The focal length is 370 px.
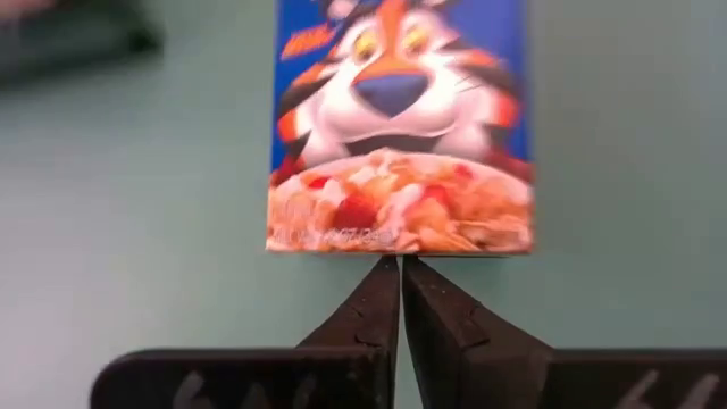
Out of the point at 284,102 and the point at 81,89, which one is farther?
the point at 81,89

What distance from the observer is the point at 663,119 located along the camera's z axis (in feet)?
0.42

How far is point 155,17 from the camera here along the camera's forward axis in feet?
0.56

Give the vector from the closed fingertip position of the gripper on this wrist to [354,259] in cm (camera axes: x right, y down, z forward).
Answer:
(-1.5, 0.1, 3.3)

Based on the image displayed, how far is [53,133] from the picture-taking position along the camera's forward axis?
0.17m

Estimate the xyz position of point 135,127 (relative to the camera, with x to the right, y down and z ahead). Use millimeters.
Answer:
(-106, -37, 168)

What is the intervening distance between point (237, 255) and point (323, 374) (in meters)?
0.13

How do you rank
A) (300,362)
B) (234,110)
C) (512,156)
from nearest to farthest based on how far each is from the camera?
1. (300,362)
2. (512,156)
3. (234,110)

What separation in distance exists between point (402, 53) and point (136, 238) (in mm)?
138

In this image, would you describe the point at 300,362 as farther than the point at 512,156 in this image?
No

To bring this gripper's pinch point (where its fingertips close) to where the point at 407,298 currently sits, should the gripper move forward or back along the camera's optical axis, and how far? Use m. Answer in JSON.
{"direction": "back", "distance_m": 0.018}

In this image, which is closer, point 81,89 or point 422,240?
point 422,240

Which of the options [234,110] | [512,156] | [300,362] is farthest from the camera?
[234,110]

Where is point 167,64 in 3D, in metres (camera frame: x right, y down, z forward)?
(-0.092, -0.067, 0.168)

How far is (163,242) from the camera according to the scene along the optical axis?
15.9cm

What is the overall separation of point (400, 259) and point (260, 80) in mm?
104

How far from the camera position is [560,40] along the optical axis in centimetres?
13.6

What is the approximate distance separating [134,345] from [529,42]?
203 mm

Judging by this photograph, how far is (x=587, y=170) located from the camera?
130mm

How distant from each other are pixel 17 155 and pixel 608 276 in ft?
0.86

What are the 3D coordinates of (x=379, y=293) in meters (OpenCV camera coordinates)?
(0.003, 0.018, 0.079)

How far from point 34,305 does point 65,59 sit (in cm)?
11.6

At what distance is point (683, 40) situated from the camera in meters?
0.13

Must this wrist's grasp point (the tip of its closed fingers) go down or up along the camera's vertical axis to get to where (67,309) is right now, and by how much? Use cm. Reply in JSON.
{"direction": "down", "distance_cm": 2.7}

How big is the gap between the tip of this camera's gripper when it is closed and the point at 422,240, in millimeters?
17

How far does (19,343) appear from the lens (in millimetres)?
166

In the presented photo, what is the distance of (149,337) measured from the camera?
0.15 m
